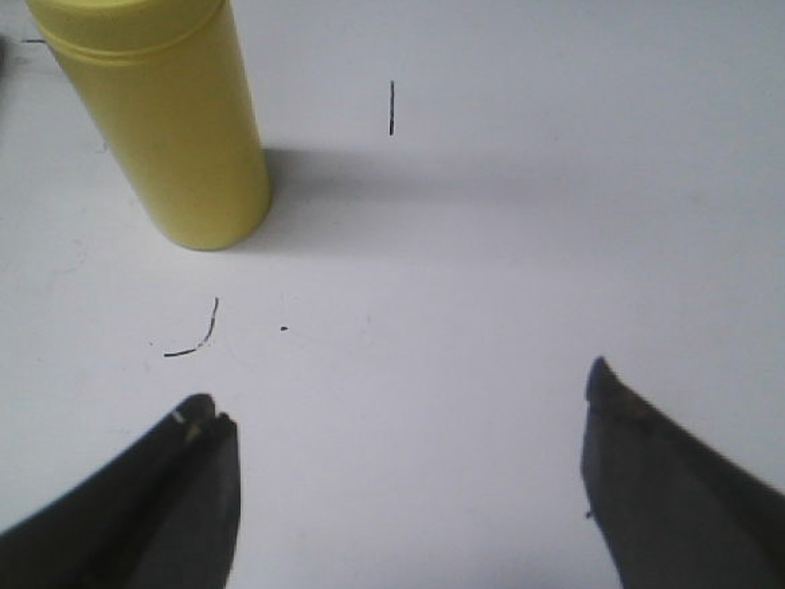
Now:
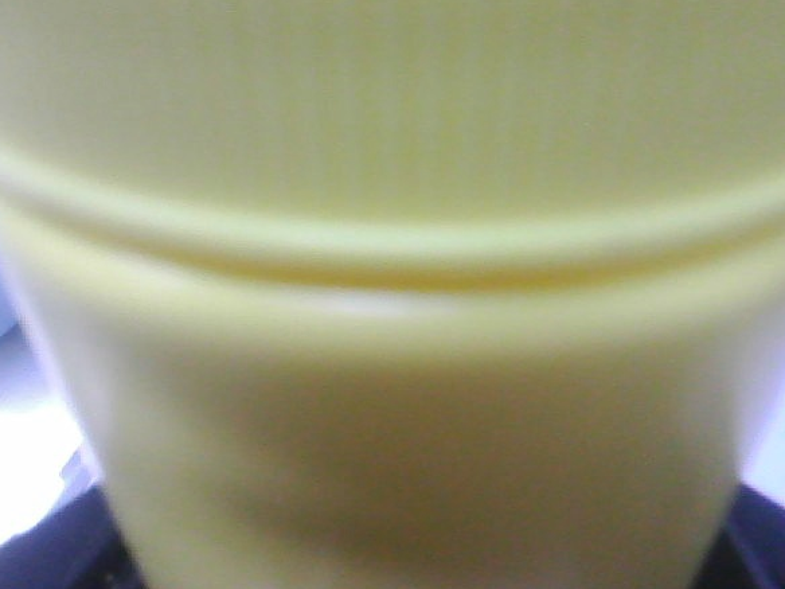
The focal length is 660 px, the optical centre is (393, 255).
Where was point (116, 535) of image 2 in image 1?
on the gripper
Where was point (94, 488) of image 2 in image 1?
on the gripper
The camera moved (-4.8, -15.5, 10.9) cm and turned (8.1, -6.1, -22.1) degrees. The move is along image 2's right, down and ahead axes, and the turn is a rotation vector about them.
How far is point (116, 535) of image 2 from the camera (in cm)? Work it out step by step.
Match in image 1: it moves with the camera, so can't triangulate
Depth ~ 6.8 cm
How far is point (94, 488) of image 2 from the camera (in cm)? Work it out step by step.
Match in image 1: it moves with the camera, so can't triangulate
Depth ~ 7.6 cm
